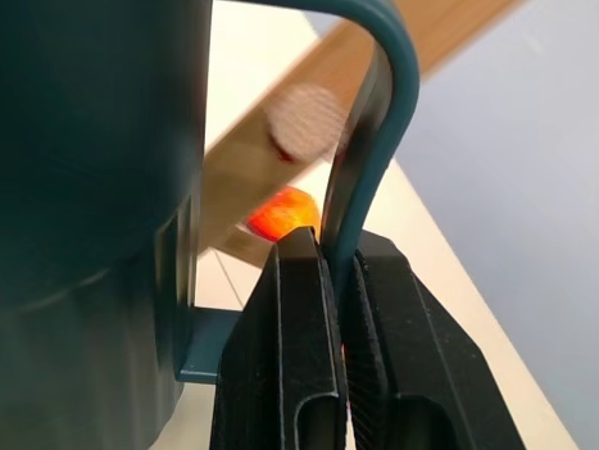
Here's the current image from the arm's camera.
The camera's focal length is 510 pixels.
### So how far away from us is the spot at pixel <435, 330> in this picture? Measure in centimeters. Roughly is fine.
Approximately 7 centimeters.

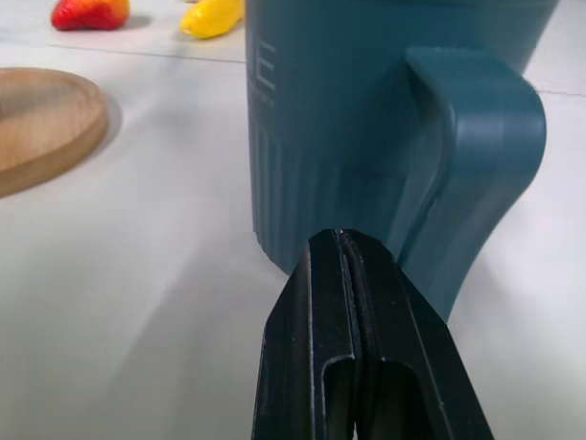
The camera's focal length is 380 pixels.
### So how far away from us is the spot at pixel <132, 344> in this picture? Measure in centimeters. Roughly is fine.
Approximately 11 centimeters.

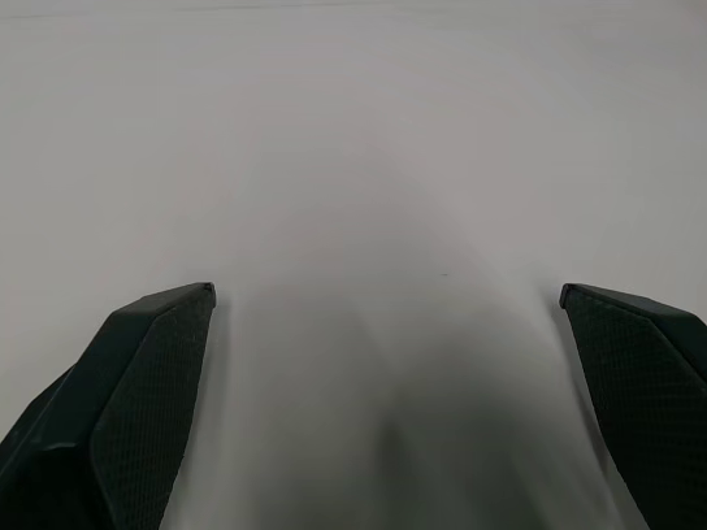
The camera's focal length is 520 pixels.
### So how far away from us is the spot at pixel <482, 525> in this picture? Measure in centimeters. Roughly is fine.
Approximately 8 centimeters.

